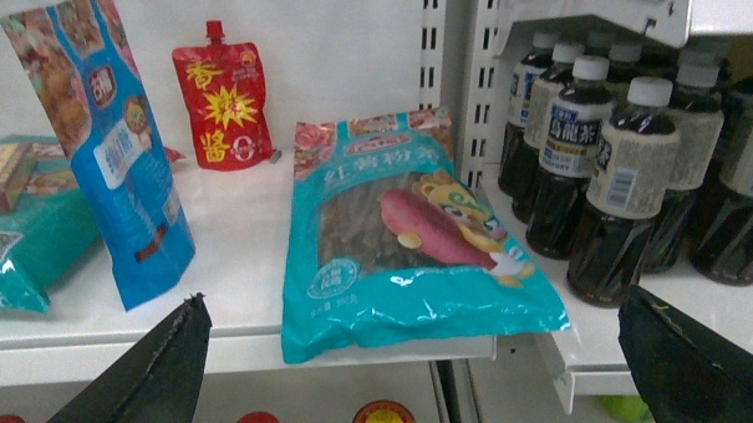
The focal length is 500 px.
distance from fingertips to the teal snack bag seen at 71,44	34.1 cm.
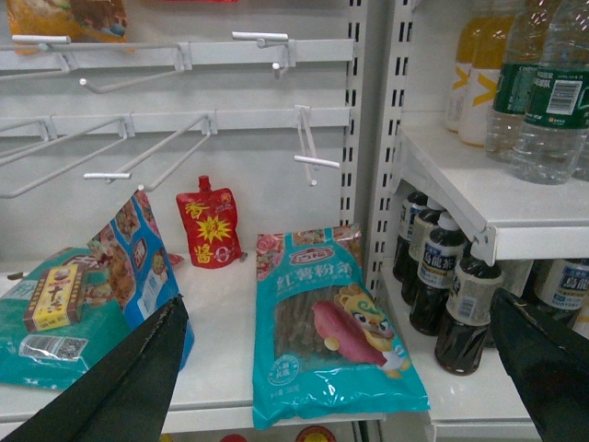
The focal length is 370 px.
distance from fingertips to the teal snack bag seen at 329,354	38.4 cm.
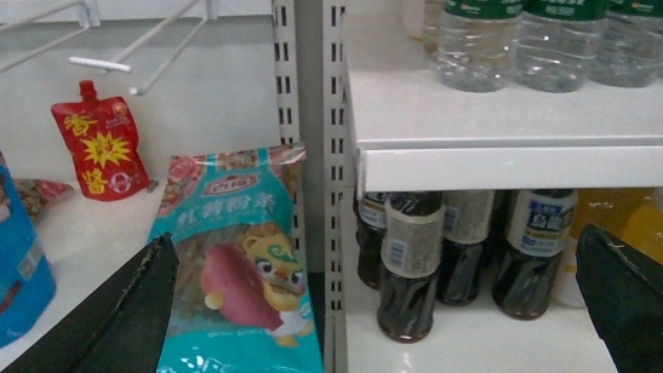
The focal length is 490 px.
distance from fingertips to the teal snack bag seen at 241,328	38.7 cm.
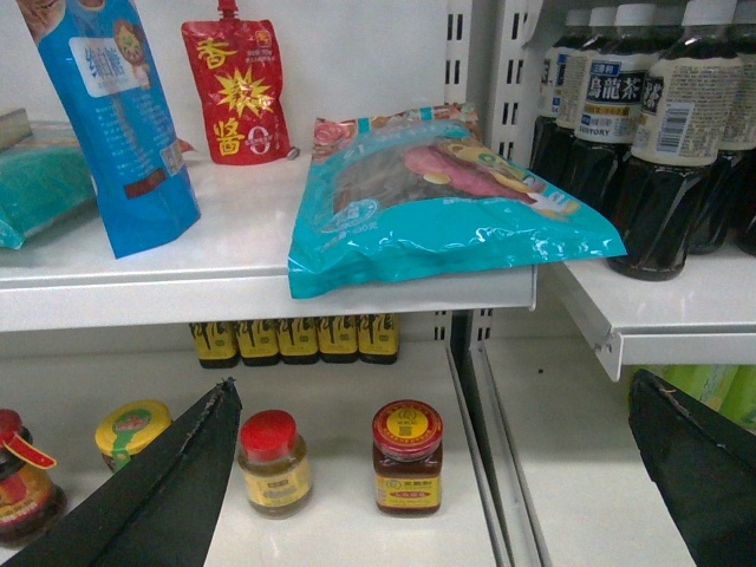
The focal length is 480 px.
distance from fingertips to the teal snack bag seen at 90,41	32.6 cm.
